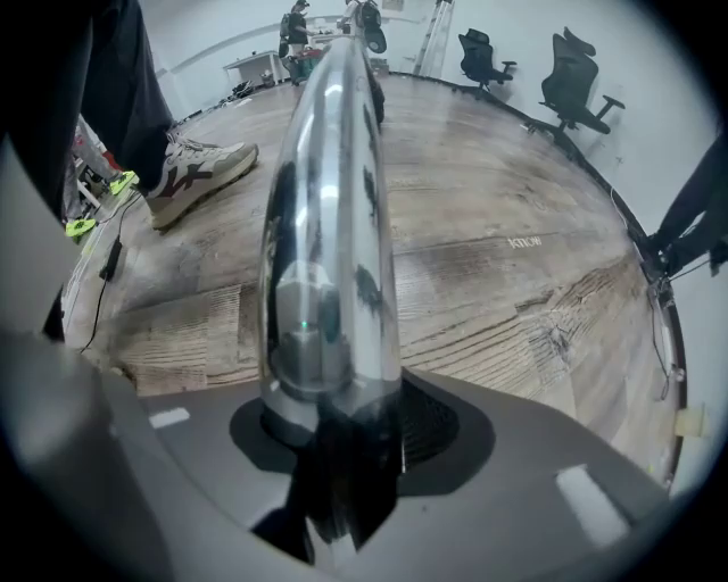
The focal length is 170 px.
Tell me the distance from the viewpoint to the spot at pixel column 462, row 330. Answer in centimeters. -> Around 15.4 centimeters
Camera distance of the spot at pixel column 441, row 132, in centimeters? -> Around 38.5 centimeters
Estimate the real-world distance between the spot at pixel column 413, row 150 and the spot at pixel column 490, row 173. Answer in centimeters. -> Around 17.8 centimeters
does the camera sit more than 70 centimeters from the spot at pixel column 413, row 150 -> No
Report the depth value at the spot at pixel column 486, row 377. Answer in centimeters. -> Around 13.4 centimeters
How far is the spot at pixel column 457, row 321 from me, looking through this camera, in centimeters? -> Around 15.9 centimeters
